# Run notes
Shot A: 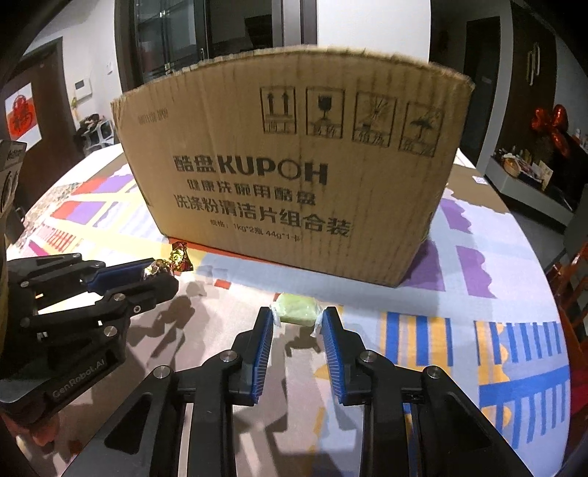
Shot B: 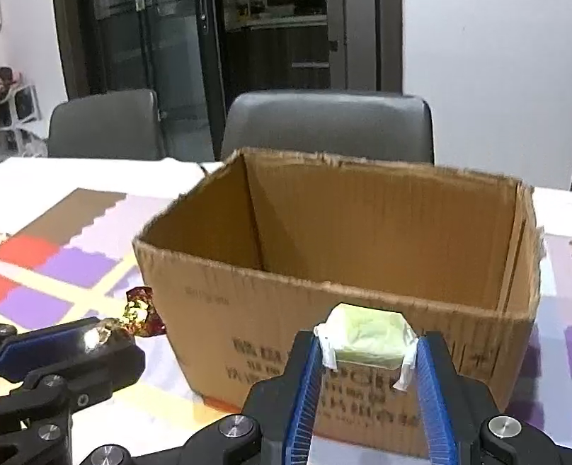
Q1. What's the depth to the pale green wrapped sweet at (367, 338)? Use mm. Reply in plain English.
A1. The z-distance from the camera to the pale green wrapped sweet at (367, 338) is 125 mm.

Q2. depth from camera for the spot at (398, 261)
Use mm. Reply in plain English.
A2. Measured from the camera, the spot at (398, 261) is 349 mm away.

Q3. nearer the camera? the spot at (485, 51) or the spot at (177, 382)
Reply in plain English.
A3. Of the spot at (485, 51) and the spot at (177, 382), the camera is closer to the spot at (177, 382).

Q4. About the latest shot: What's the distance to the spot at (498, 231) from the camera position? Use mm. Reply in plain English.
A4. The spot at (498, 231) is at a depth of 294 mm.

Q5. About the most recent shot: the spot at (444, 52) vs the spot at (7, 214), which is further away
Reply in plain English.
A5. As for the spot at (444, 52) and the spot at (7, 214), the farther away is the spot at (444, 52).

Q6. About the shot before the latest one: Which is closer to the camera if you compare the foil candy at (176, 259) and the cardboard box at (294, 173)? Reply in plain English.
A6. Depth-wise, of the foil candy at (176, 259) and the cardboard box at (294, 173), the nearer is the cardboard box.

